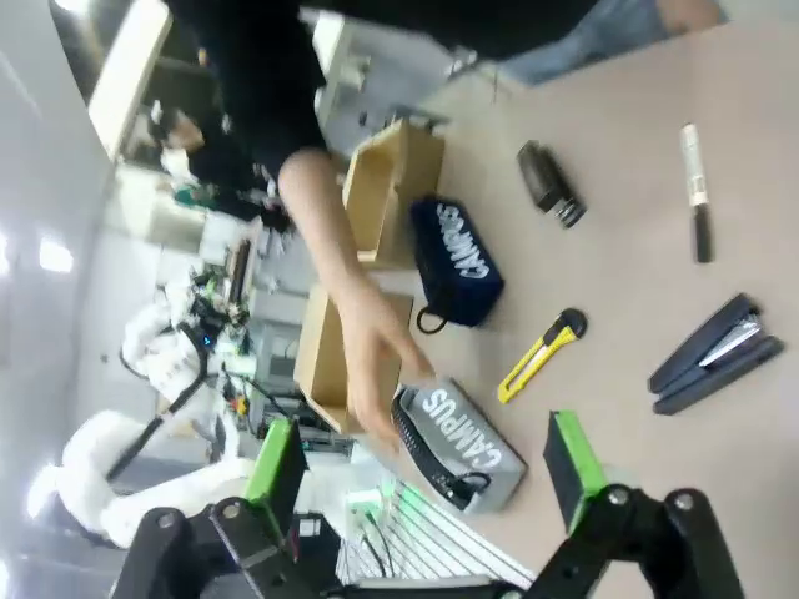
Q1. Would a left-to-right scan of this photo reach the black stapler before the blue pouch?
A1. no

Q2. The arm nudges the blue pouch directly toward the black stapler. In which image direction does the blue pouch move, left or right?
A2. right

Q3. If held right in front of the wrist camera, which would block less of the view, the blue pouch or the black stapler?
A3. the black stapler

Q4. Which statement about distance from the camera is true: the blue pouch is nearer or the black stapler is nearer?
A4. the black stapler is nearer

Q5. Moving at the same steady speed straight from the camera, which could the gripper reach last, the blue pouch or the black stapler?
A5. the blue pouch

